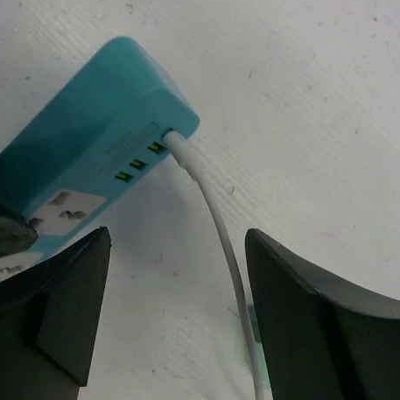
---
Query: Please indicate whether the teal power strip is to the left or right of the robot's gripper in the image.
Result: left
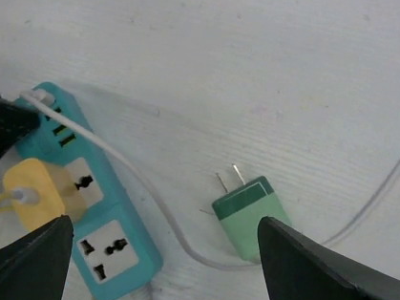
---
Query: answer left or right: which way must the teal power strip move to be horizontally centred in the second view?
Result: right
